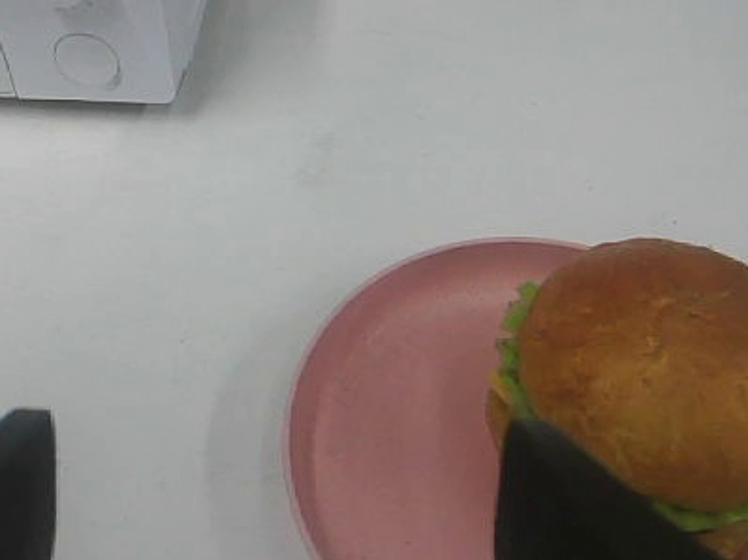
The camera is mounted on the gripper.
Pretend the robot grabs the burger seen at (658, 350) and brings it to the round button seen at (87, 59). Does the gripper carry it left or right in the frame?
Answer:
left
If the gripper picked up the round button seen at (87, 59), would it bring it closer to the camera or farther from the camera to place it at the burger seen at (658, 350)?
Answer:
closer
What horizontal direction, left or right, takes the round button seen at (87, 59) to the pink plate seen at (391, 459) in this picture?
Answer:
right
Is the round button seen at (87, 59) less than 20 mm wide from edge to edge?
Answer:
no
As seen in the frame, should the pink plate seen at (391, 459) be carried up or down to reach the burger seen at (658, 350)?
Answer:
up
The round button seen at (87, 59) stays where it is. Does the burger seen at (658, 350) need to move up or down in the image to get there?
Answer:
up
